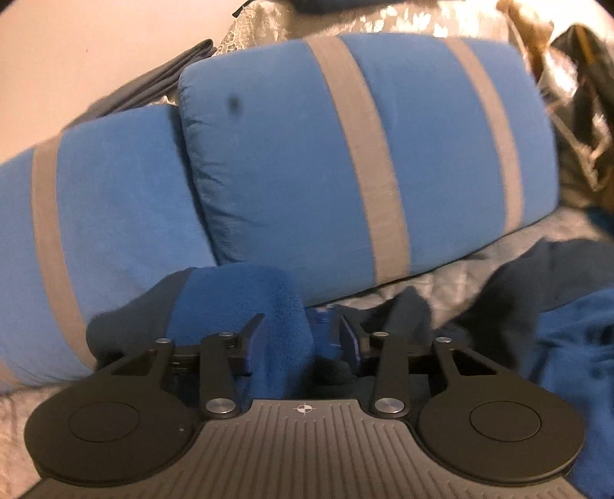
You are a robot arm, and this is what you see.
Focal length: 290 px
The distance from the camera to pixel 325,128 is three hundred one millimetres.
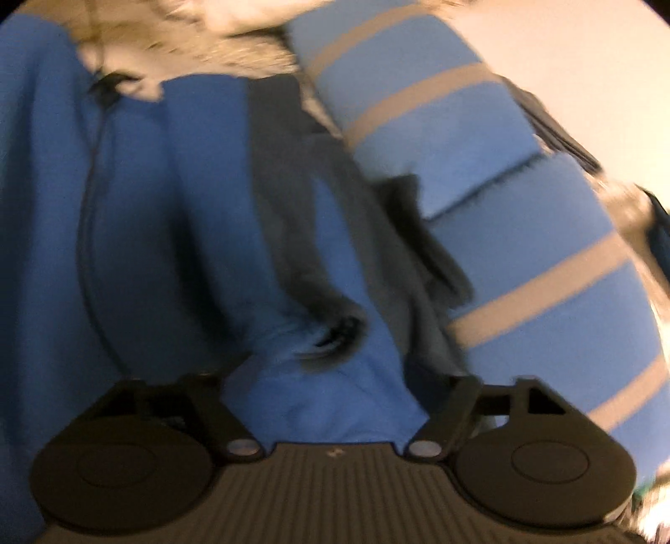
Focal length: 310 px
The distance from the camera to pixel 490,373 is four hundred seventeen millimetres.
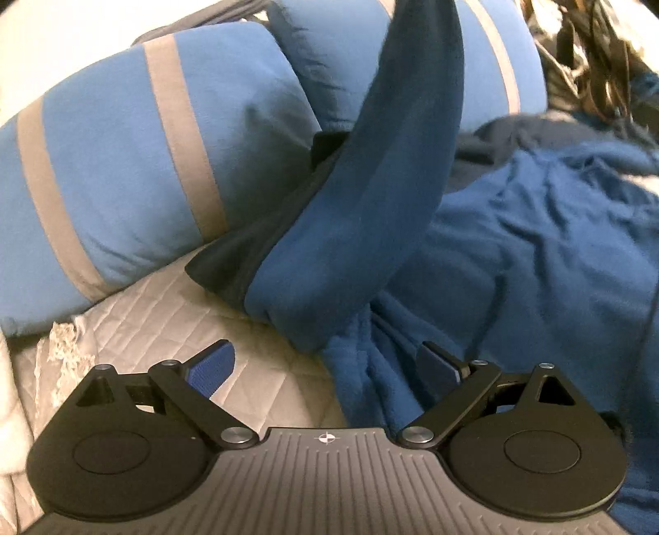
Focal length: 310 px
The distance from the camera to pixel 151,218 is three hundred thirty-five millimetres.
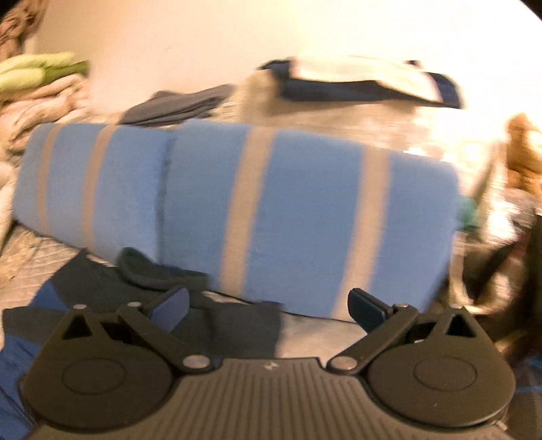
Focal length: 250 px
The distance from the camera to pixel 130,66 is seven hundred three millimetres.
